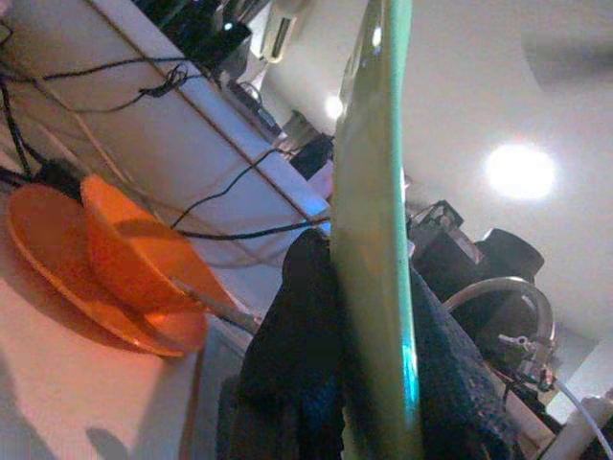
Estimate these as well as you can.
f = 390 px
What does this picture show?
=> A tilted view of a cluttered room, with orange dishware on a pale surface, loose black cables, a pale green panel up close in front of dark material, and a bright ceiling light.
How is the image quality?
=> Grainy and somewhat soft, with overexposed lights
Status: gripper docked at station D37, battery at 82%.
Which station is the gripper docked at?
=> D37
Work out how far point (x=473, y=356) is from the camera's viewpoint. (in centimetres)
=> 6.5 cm
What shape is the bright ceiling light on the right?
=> Round or oval
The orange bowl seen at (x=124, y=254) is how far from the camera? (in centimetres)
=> 29.3 cm
